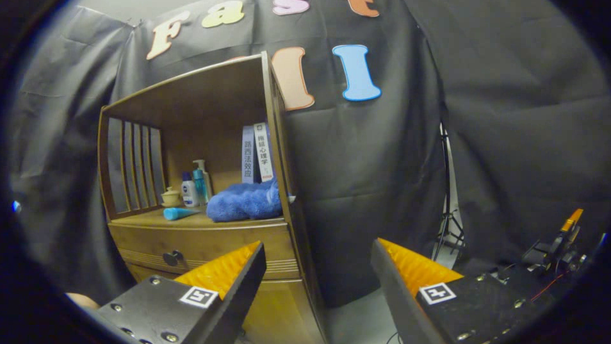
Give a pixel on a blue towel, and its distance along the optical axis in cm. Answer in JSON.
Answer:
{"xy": [245, 202], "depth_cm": 40.0}

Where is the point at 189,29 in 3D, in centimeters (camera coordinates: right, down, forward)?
(-63.3, -83.7, 71.4)

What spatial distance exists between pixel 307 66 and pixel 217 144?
51.0 centimetres

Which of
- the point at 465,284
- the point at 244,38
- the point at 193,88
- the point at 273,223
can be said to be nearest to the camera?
the point at 465,284

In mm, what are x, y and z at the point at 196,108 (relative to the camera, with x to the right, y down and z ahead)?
(-378, -243, 619)

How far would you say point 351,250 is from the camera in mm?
813

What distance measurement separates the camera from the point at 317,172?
2.591 ft

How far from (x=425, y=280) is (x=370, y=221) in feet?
2.519

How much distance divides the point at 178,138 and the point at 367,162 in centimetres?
78.4

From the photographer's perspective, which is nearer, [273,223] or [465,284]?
[465,284]

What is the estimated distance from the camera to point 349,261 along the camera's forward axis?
0.820 m

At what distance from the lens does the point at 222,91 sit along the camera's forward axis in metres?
0.537

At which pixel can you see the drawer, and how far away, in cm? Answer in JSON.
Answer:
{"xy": [207, 245], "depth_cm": 39.4}

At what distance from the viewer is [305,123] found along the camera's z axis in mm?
782

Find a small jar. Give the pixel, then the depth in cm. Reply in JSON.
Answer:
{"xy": [171, 197], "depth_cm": 66.8}

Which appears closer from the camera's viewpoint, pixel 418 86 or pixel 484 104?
pixel 484 104

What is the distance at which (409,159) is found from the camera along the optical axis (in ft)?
2.600

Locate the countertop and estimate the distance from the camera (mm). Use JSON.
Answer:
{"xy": [189, 221], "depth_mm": 431}

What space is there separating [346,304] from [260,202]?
911 mm

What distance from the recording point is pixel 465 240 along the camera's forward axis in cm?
77.4

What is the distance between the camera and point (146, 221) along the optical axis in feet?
1.446
